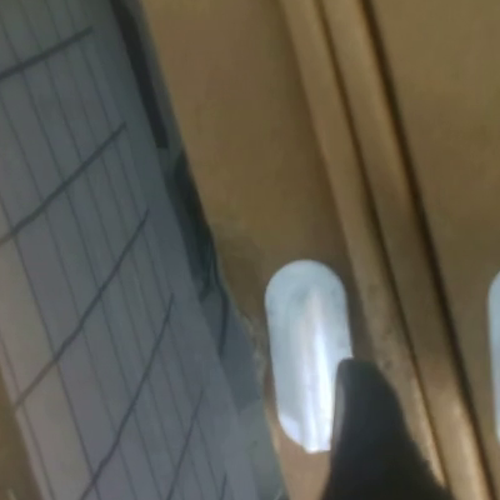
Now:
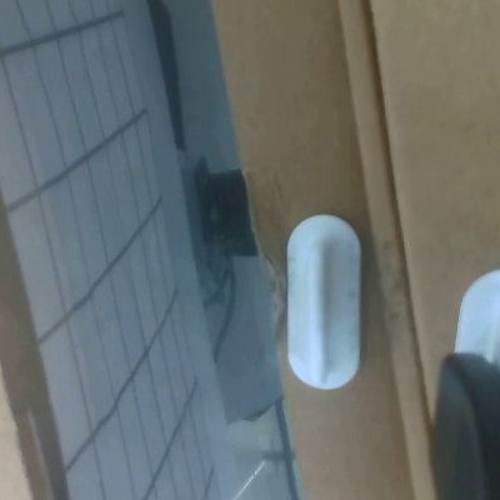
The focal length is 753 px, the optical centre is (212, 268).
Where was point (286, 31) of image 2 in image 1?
[240, 68]
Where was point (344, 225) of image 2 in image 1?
[324, 269]
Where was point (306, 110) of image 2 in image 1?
[270, 151]
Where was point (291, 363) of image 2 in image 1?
[282, 423]
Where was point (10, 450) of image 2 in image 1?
out of view
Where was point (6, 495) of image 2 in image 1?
out of view
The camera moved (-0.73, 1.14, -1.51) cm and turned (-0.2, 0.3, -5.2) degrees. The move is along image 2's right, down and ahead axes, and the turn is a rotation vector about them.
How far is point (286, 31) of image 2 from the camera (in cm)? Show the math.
Same point in image 1: (240, 68)
Lens distortion: small
Corrected for the turn = (240, 68) rotated by (0.2, -0.3, 5.2) degrees = (254, 68)
Parallax in y = 68 − 31 = 37 px
Pixels from centre = 68 − 268 = -200 px
Depth = (focal length × move down − pixels from centre × move ahead) / parallax = (753 × 1.14 − (-200) × (-1.51)) / 37 = (858.42 − 302) / 37 = 556.42 / 37 = 15.0 cm
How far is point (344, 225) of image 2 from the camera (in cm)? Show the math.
Same point in image 1: (324, 269)
Lens distortion: small
Corrected for the turn = (324, 269) rotated by (0.2, -0.3, 5.2) degrees = (320, 276)
Parallax in y = 276 − 225 = 51 px
Pixels from centre = 276 − 268 = 8 px
Depth = (focal length × move down − pixels from centre × move ahead) / parallax = (753 × 1.14 − 8 × (-1.51)) / 51 = (858.42 − (-12.08)) / 51 = 870.5 / 51 = 17.1 cm
